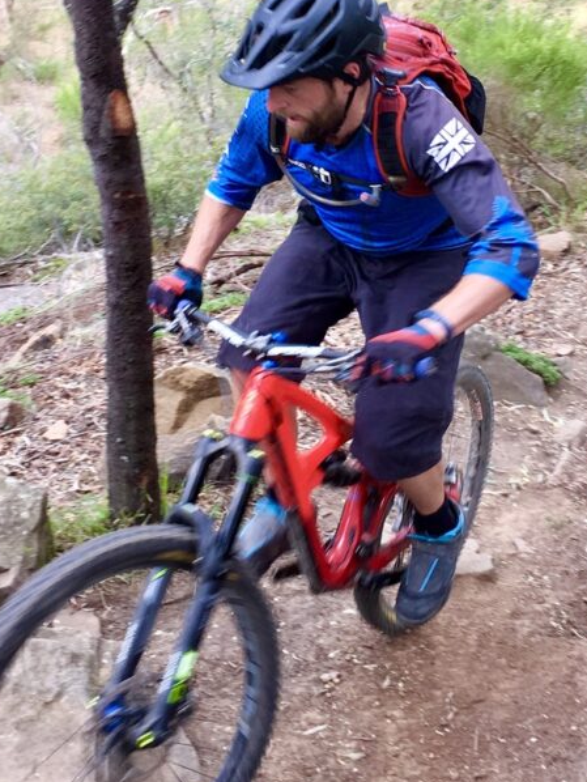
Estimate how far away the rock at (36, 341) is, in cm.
610.2
